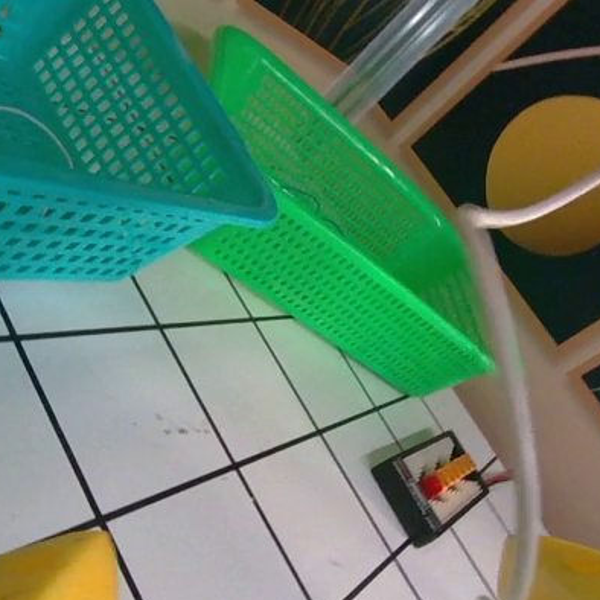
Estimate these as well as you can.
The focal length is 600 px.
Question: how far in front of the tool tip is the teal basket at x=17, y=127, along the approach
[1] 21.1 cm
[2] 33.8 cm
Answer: 2

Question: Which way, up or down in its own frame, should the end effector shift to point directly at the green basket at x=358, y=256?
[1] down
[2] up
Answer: 1

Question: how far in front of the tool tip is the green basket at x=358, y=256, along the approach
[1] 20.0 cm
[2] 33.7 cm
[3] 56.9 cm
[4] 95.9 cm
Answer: 2

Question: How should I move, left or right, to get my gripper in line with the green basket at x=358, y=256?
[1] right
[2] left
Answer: 1

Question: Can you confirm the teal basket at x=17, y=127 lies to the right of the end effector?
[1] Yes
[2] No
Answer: 2

